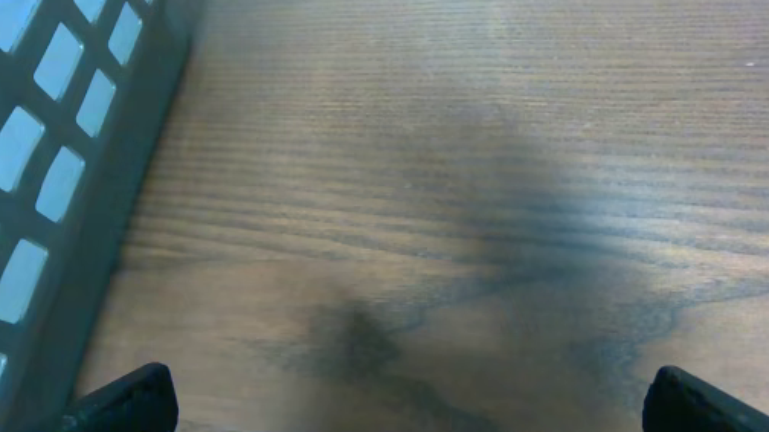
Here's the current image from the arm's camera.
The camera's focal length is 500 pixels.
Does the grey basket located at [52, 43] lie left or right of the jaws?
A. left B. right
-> A
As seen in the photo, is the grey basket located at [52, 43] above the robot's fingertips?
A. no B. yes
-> B
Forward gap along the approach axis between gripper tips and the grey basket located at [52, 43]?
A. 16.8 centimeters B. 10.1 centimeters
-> B
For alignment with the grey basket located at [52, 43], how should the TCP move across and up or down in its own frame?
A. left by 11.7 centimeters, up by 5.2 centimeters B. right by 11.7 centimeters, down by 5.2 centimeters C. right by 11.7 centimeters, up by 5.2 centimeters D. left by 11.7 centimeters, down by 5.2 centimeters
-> A
